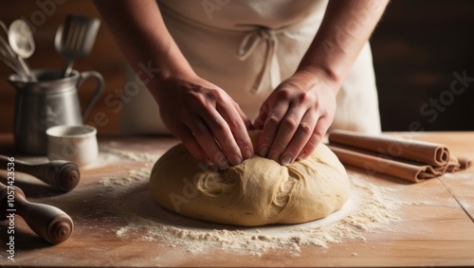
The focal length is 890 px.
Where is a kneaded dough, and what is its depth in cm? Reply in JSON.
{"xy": [250, 187], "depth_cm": 130.7}
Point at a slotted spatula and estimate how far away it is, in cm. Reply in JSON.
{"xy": [76, 39], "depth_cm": 166.4}
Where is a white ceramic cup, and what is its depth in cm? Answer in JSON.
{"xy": [72, 144], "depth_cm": 152.5}
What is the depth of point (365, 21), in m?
1.464
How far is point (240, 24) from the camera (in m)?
1.564
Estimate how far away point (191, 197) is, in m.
1.326
